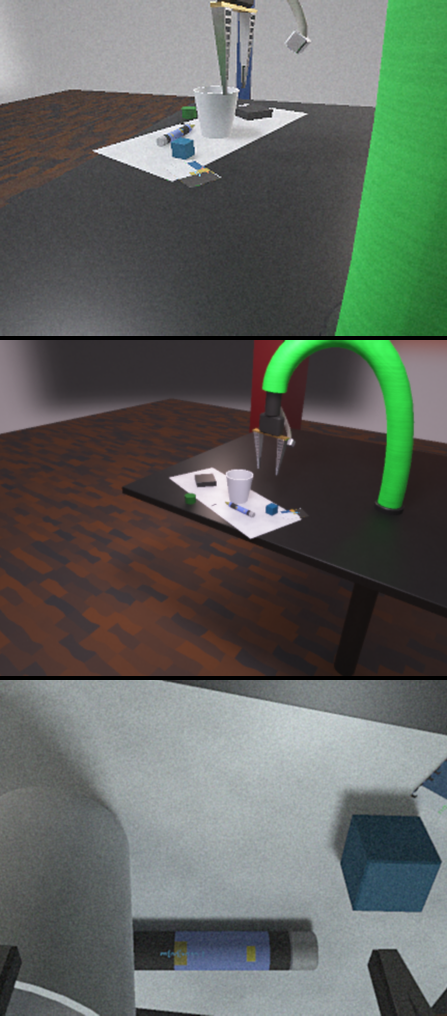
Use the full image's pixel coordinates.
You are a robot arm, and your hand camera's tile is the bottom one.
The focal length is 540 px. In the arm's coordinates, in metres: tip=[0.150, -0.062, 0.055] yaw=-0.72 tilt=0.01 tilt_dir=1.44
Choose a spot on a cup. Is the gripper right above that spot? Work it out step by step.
Cup: pixel (36, 902)
Going straight down, the gripper lands at: (203, 707)
Offset right in the image ≈ -0.046 m
Offset up in the image ≈ -0.031 m
Image right, in the arm's axes = (cos(yaw), sin(yaw)) = (cos(-0.72), sin(-0.72)) = (0.752, -0.659)
Image up, in the arm's axes = (-sin(yaw), cos(yaw)) = (0.659, 0.752)
Move = offset right × image right + offset up × image up = -0.046 × (0.752, -0.659) + (-0.031) × (0.659, 0.752) = (-0.055, 0.007) m
Target = tip + move = (0.150, -0.062) + (-0.055, 0.007) = (0.095, -0.055) m
Length of the move = √((-0.055)² + 0.007²) = 0.055 m
Lined up (within 0.02 m)? 0.055 ≥ 0.02, so no
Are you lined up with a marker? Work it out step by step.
Marker: pixel (225, 951)
Going straight down, the gripper lands at: (203, 707)
Offset right in the image ≈ 0.014 m
Offset up in the image ≈ -0.121 m
Image right, in the arm's axes = (cos(yaw), sin(yaw)) = (cos(-0.72), sin(-0.72)) = (0.752, -0.659)
Image up, in the arm's axes = (-sin(yaw), cos(yaw)) = (0.659, 0.752)
Move = offset right × image right + offset up × image up = 0.014 × (0.752, -0.659) + (-0.121) × (0.659, 0.752) = (-0.069, -0.100) m
Target = tip + move = (0.150, -0.062) + (-0.069, -0.100) = (0.081, -0.162) m
Length of the move = √((-0.069)² + (-0.100)²) = 0.121 m
Lined up (within 0.02 m)? 0.121 ≥ 0.02, so no
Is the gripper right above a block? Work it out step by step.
Block: pixel (389, 863)
Going straight down, the gripper lands at: (203, 707)
Offset right in the image ≈ 0.072 m
Offset up in the image ≈ -0.047 m
Image right, in the arm's axes = (cos(yaw), sin(yaw)) = (cos(-0.72), sin(-0.72)) = (0.752, -0.659)
Image up, in the arm's axes = (-sin(yaw), cos(yaw)) = (0.659, 0.752)
Move = offset right × image right + offset up × image up = 0.072 × (0.752, -0.659) + (-0.047) × (0.659, 0.752) = (0.023, -0.083) m
Target = tip + move = (0.150, -0.062) + (0.023, -0.083) = (0.173, -0.145) m
Length of the move = √(0.023² + (-0.083)²) = 0.086 m
Lined up (within 0.02 m)? 0.086 ≥ 0.02, so no
